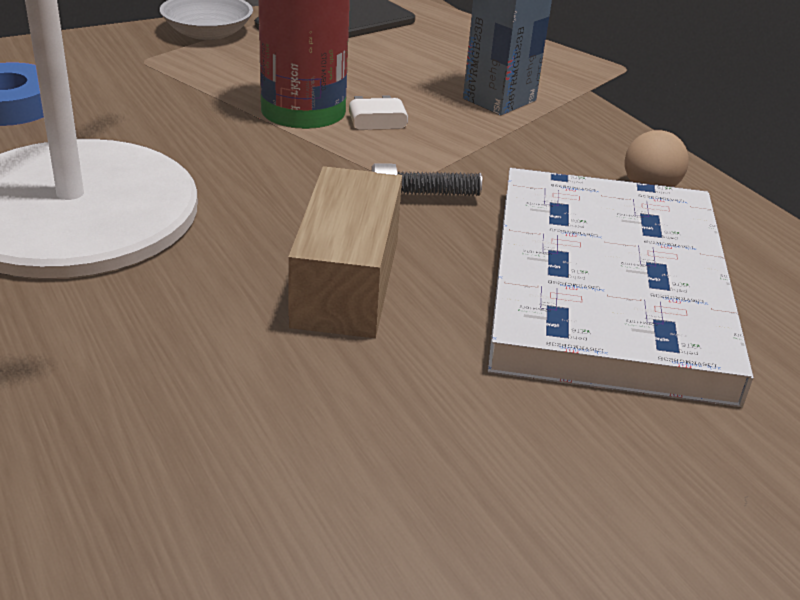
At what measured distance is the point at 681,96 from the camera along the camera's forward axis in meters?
2.465

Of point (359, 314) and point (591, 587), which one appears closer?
point (591, 587)

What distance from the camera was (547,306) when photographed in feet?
1.749

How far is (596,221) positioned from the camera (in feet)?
2.002

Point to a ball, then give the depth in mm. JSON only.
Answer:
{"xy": [656, 159], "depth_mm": 659}

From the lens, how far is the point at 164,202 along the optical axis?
61.0 centimetres

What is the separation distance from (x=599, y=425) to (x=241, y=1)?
1.876 feet

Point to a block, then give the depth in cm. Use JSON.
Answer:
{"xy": [344, 253], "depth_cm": 51.6}

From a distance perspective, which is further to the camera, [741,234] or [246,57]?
[246,57]

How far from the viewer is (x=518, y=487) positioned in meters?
0.452

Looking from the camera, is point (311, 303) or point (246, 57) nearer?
point (311, 303)

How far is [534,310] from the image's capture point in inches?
20.84

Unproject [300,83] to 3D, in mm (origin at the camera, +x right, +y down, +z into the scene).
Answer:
(-72, -157, 714)

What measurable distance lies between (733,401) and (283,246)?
10.81 inches

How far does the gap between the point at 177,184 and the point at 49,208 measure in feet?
0.261

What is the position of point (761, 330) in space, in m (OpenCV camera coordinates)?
(0.206, 0.017, 0.563)

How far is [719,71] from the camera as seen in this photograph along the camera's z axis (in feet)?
8.584

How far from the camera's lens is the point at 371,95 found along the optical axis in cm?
79.1

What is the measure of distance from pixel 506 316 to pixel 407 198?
16.6 centimetres
